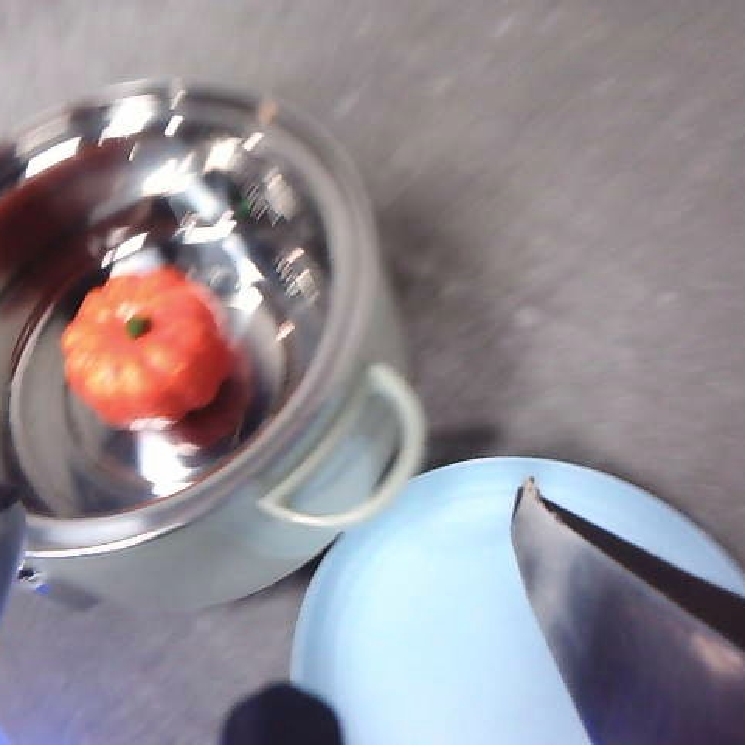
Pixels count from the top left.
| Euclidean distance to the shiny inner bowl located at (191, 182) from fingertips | 28 centimeters |
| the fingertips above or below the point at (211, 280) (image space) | below |
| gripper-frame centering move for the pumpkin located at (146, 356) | left by 6 centimeters, down by 4 centimeters |
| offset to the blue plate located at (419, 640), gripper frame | right by 7 centimeters, down by 17 centimeters, forward by 15 centimeters |
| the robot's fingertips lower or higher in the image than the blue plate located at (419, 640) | higher |
